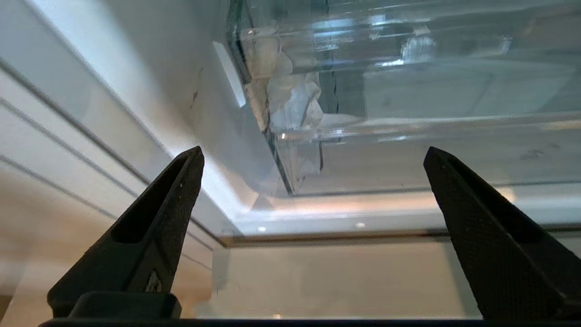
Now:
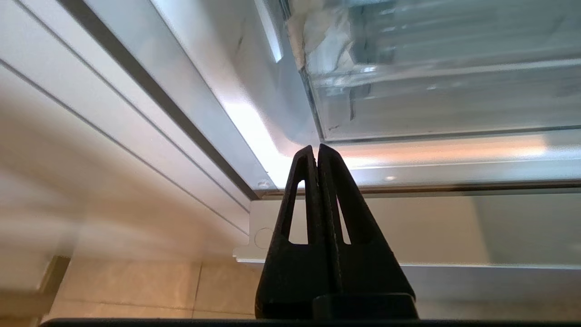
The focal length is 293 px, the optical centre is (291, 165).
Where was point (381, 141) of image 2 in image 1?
[352, 192]
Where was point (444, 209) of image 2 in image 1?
[416, 259]
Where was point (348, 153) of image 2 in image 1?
[320, 204]
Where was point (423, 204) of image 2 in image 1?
[395, 253]
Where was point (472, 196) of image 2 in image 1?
[443, 241]
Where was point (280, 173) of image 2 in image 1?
[245, 223]
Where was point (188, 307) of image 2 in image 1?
out of view
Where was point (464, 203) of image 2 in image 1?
[436, 252]
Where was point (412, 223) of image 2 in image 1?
[385, 274]
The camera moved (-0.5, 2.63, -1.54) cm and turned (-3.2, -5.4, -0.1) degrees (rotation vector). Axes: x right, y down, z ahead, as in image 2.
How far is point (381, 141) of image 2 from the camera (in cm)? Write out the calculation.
Match in image 1: (352, 192)
Lens distortion: small
Without the rotation = (352, 192) rotated by (3.2, 5.4, 0.1) degrees = (381, 176)
Shift in y = 176 - 141 = 35 px
Pixels from centre = 176 - 165 = 11 px
Depth = (focal length * move down - pixels from centre * move ahead) / shift = (293 * 2.63 - 11 * (-1.54)) / 35 = (770.59 - (-16.94)) / 35 = 787.53 / 35 = 22.5 cm
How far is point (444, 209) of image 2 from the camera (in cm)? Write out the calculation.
Match in image 1: (416, 259)
Lens distortion: small
Without the rotation = (416, 259) rotated by (3.2, 5.4, 0.1) degrees = (448, 245)
Shift in y = 245 - 209 = 36 px
Pixels from centre = 245 - 165 = 80 px
Depth = (focal length * move down - pixels from centre * move ahead) / shift = (293 * 2.63 - 80 * (-1.54)) / 36 = (770.59 - (-123.2)) / 36 = 893.79 / 36 = 24.8 cm
